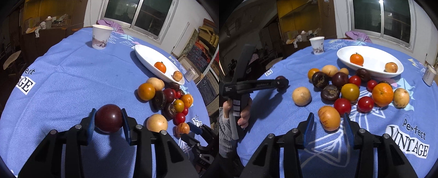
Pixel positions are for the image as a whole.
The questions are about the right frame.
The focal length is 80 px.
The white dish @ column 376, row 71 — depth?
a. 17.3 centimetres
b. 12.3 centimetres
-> a. 17.3 centimetres
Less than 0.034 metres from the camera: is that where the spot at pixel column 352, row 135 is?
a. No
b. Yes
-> a. No
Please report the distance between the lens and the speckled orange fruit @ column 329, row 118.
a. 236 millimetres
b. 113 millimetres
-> b. 113 millimetres
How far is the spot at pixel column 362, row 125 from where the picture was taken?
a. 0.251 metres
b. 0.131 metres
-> b. 0.131 metres
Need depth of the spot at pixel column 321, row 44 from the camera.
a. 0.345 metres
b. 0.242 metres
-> a. 0.345 metres
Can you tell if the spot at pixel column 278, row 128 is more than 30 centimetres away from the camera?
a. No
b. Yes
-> a. No
